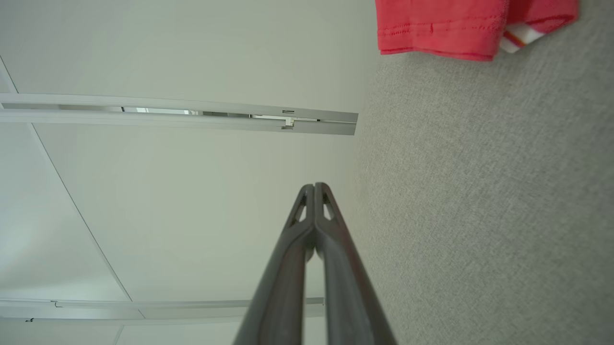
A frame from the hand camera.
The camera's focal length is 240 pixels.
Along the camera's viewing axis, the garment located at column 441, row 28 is 15.2 centimeters out.
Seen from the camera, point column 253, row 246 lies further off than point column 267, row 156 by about 21.9 centimeters.
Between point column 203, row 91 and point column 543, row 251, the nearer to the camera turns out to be point column 543, row 251.
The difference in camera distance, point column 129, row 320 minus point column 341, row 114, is 47.6 centimeters.
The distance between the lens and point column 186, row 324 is 122.3 centimeters.
